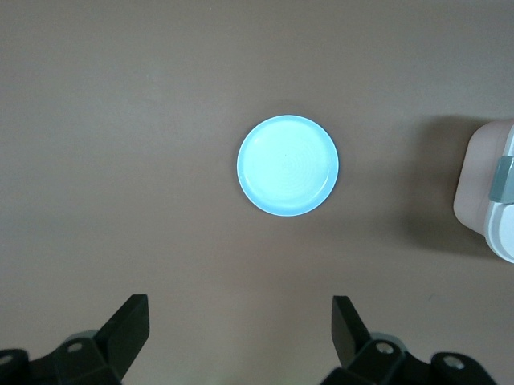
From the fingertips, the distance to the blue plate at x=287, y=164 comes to 444 mm.
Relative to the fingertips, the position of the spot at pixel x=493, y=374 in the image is lower.
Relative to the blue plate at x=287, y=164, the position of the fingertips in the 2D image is lower.
